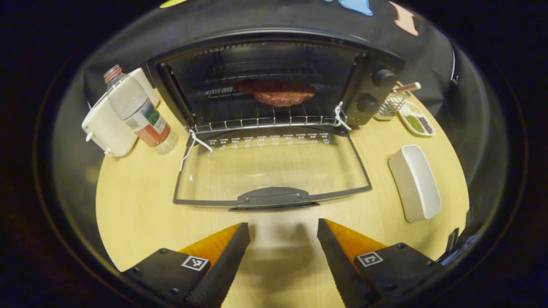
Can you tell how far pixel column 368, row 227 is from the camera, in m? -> 0.173 metres.
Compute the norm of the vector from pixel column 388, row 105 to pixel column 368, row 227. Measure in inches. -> I'd say 12.4 inches.
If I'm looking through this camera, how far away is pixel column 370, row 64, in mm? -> 134 millimetres, roughly.
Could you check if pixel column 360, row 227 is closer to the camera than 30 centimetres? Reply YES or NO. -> YES.
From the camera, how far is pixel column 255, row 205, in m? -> Depth: 0.171 metres.
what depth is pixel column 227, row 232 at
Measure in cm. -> Depth: 11.7 centimetres.
